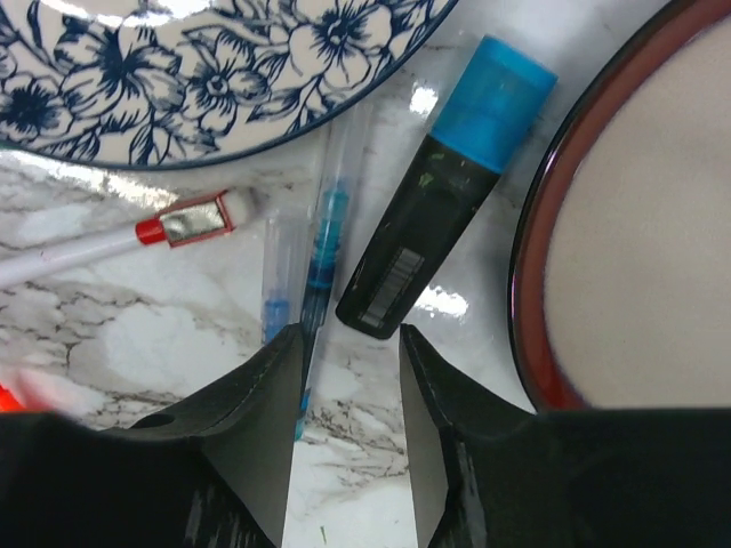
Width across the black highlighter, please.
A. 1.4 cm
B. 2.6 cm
B.
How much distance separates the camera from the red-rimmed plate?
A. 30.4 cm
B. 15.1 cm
B.
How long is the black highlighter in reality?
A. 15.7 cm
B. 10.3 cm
B.
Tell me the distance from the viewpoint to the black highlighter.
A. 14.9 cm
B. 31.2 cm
A.
